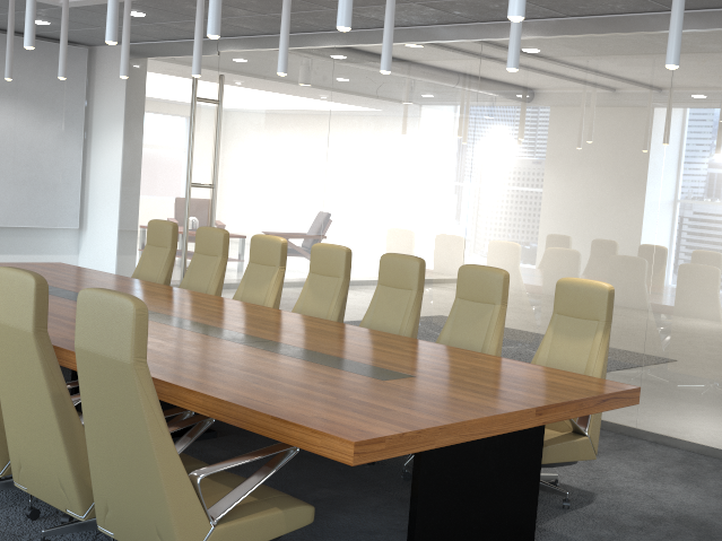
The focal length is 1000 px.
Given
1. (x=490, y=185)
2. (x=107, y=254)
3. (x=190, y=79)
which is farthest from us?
(x=107, y=254)

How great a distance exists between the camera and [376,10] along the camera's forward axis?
9204 mm

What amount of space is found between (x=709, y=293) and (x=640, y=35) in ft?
7.25

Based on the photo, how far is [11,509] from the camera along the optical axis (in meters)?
5.58

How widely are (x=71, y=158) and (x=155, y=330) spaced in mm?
8288

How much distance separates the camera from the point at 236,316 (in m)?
7.27

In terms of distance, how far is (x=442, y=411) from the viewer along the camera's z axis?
4.65 m

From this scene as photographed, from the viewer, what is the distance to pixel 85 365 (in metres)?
4.26

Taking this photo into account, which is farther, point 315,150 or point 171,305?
point 315,150

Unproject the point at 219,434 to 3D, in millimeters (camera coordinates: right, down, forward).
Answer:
(-1035, 1207, 7457)

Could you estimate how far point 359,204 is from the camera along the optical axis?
10494 mm

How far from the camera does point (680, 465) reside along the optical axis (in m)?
7.40

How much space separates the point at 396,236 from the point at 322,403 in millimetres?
5590

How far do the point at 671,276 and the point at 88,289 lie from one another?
5.23 meters

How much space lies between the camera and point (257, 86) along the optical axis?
11656mm

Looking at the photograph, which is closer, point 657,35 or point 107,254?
point 657,35

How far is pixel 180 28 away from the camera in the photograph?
38.1ft

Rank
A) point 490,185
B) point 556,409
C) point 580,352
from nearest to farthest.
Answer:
point 556,409 → point 580,352 → point 490,185

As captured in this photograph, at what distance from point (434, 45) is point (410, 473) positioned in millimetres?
4767

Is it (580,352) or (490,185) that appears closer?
(580,352)

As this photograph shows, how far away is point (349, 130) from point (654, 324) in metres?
4.04

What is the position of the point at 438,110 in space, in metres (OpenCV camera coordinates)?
(0.76, -1.56, 9.71)

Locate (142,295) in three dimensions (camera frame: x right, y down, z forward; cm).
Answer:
(-172, 20, 809)
